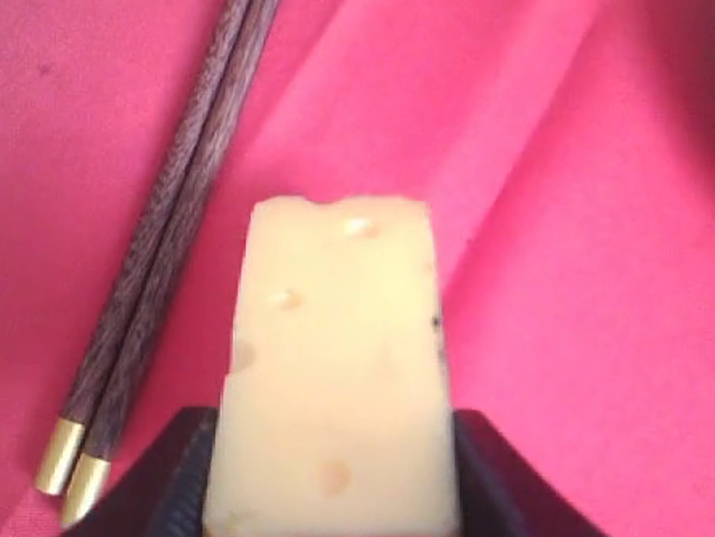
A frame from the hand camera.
What's the z-distance of pixel (4, 492) from the camera?
A. 251mm
B. 167mm
-> B. 167mm
Relative to the camera, is the cheese located at (339, 391) nearer than pixel (564, 438)?
A. No
B. Yes
-> B. Yes
Check: pixel (204, 145) nearer than 70mm to camera?
A. Yes
B. No
-> B. No
pixel (484, 94) vs pixel (325, 447), which is further away
A. pixel (484, 94)
B. pixel (325, 447)
-> A. pixel (484, 94)
How far does pixel (518, 184) lie from the point of view of this shot?
A. 569mm
B. 171mm
C. 312mm
-> B. 171mm
Is the gap between the camera and pixel (653, 502) smaller than 320mm?
A. Yes
B. No
-> A. Yes
Length of the straight line joining pixel (204, 145) and the cheese located at (339, 391)?
A. 85mm
B. 57mm
C. 127mm
-> A. 85mm
